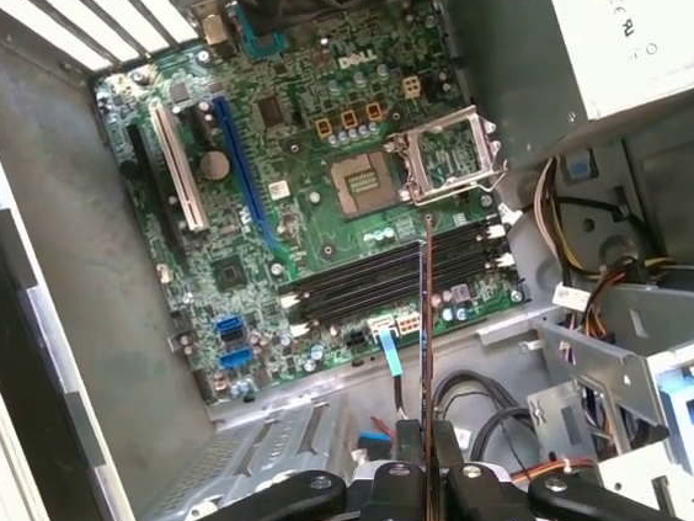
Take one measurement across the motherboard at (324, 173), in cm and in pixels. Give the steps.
True size ≈ 24.7 cm
Edge pixels: (144, 234), (482, 120)
Apparent size = √((482 - 144)² + (234 - 120)²) = 357 px
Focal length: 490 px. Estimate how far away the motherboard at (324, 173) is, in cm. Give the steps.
Depth = focal length · true size / apparent size = 490 · 24.7 / 357 = 33.9 cm
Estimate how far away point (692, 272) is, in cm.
28.3
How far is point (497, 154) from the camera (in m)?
0.321
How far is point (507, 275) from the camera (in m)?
0.351
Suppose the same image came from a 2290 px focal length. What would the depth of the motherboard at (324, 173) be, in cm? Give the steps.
Depth = focal length · true size / apparent size = 2290 · 24.7 / 357 = 158.4 cm
